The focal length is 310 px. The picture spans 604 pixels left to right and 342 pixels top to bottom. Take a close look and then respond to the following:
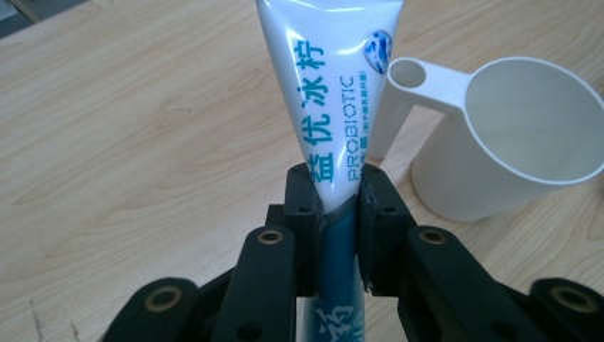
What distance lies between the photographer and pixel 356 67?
3.08 inches

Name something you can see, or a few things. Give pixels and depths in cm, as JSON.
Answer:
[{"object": "white-and-teal toothpaste tube", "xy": [324, 91], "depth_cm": 8.0}]

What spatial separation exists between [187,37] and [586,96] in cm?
31.5

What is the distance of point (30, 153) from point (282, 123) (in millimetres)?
217

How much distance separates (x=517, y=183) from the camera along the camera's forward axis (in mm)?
151

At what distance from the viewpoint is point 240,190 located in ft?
0.808

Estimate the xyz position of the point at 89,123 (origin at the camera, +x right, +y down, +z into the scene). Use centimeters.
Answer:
(-18.9, -4.2, 27.1)

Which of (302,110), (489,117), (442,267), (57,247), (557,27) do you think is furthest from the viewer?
(557,27)

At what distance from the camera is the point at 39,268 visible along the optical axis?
0.743 ft

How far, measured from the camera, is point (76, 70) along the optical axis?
0.962ft

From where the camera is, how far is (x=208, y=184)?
248 mm

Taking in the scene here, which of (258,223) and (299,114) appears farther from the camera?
(258,223)

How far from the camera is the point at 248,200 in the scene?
0.798ft

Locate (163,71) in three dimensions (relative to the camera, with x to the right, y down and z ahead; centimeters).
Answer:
(-13.2, -9.4, 29.1)

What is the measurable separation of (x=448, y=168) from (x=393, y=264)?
132 millimetres

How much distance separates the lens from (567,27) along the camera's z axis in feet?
0.995

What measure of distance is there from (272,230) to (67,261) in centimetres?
23.3

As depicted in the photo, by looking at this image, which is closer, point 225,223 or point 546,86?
point 546,86
